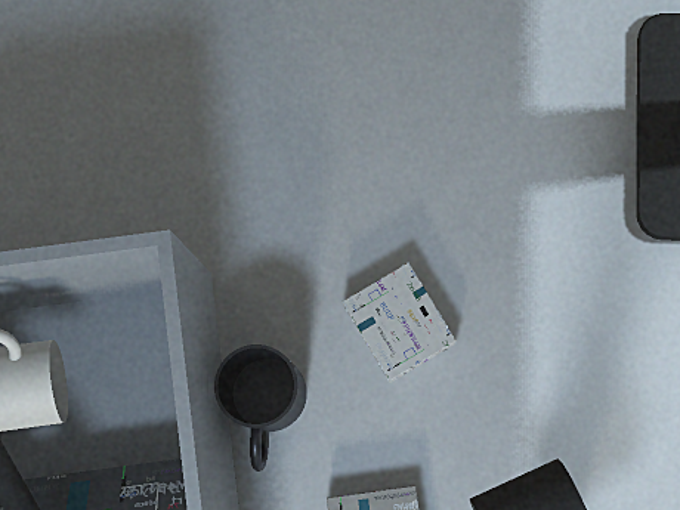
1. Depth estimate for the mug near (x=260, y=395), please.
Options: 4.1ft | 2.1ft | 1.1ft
4.1ft
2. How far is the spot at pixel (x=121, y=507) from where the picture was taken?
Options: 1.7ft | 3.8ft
3.8ft
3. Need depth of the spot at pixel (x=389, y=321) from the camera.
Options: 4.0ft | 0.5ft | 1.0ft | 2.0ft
4.0ft
